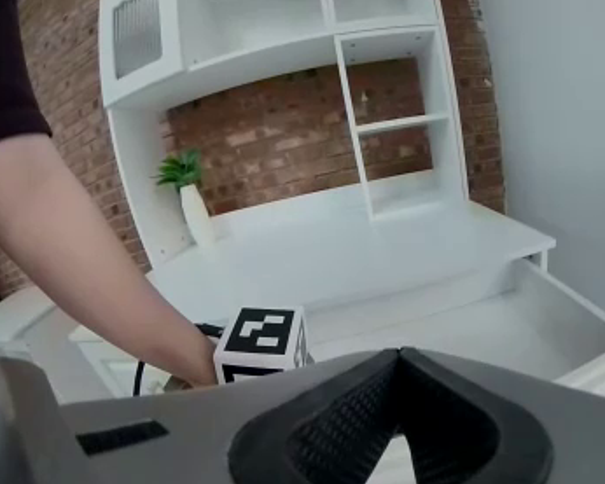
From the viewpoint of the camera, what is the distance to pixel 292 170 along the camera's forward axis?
1.025m

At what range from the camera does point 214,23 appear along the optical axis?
2.638 feet

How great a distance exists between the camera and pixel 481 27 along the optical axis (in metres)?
0.684

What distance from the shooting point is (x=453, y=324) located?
1.391ft

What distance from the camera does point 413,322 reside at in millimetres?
470

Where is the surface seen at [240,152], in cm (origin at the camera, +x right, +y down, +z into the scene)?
(-25.2, -33.9, 104.0)

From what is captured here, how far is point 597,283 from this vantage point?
43.8cm

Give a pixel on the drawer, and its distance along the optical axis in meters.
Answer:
[537,318], 0.326 meters

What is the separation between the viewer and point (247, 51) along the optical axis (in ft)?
2.054

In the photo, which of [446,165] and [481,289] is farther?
[446,165]

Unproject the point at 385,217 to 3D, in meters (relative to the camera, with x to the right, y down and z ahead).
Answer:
(0.225, -0.067, 0.702)

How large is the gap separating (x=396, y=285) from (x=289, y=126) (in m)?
0.792

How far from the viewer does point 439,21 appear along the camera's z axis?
1.640ft

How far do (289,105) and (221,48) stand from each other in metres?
0.329

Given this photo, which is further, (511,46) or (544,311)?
(511,46)

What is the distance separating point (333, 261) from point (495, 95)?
3.094ft

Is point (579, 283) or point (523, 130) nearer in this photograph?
point (579, 283)

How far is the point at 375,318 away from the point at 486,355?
0.212 m
